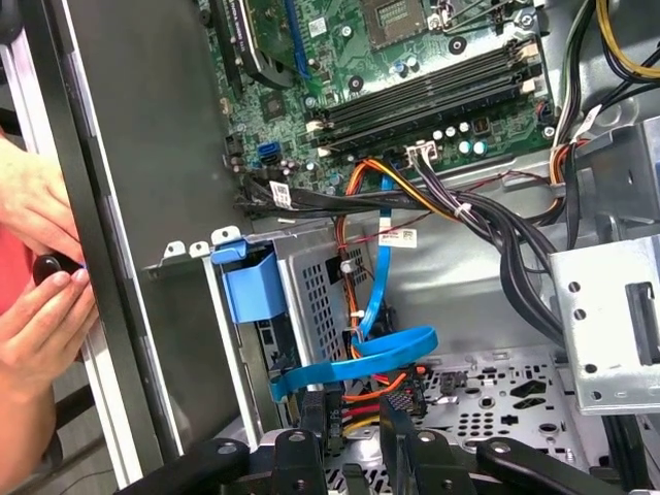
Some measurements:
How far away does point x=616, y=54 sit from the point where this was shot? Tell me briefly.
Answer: 9 inches from the camera.
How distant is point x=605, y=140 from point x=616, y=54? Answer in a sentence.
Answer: My estimate is 4 inches.
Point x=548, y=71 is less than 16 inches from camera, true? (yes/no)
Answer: Yes.
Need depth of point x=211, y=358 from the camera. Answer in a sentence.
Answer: Point x=211, y=358 sits about 11 inches away.
